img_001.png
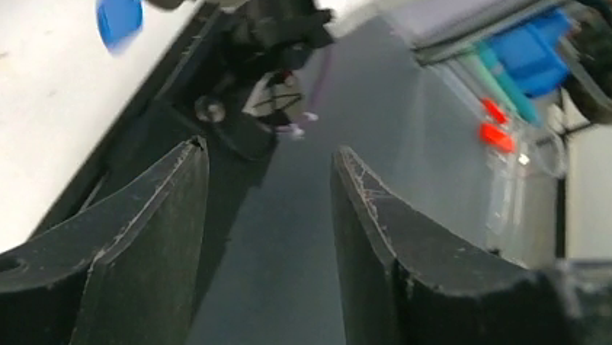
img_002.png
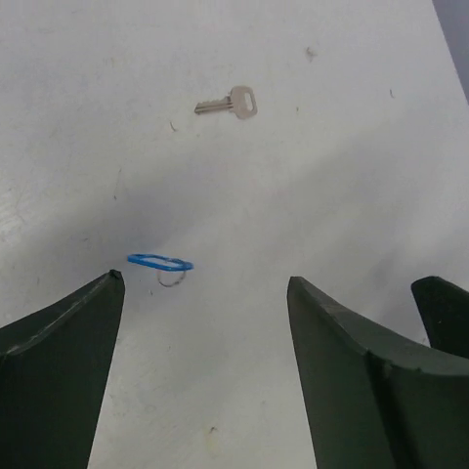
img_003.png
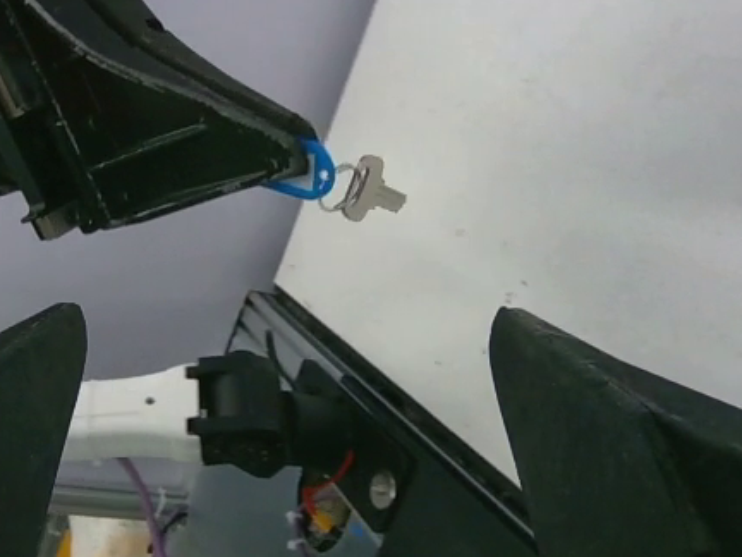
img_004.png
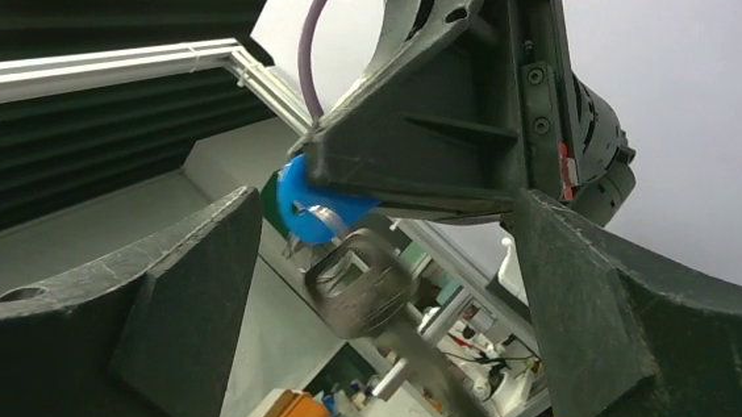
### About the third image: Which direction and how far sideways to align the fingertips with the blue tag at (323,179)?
1.1 cm to the right

